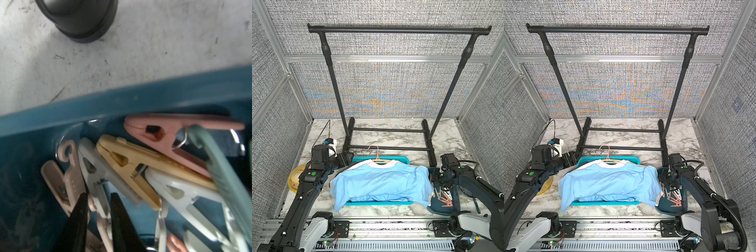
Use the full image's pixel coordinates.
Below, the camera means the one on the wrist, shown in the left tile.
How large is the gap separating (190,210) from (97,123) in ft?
0.263

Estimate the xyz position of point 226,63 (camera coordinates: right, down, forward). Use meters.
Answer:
(0.054, -0.032, 0.088)

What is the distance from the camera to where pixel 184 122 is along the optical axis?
0.263 ft

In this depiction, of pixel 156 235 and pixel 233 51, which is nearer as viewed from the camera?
pixel 233 51

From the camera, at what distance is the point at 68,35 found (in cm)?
8.0

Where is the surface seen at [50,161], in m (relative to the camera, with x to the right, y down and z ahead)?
(-0.060, 0.026, 0.102)

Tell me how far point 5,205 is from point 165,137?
0.101m

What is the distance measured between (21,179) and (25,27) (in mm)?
99

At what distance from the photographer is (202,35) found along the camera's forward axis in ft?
0.278

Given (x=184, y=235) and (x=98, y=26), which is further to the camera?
(x=184, y=235)

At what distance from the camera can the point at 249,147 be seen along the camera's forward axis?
0.309 ft

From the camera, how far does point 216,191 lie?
0.090 metres

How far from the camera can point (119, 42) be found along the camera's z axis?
0.086 metres

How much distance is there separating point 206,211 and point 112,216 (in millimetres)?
70

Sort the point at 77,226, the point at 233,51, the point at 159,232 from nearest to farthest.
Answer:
the point at 77,226 < the point at 233,51 < the point at 159,232

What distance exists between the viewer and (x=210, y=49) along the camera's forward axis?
0.285ft

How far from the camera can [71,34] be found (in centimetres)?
7.7
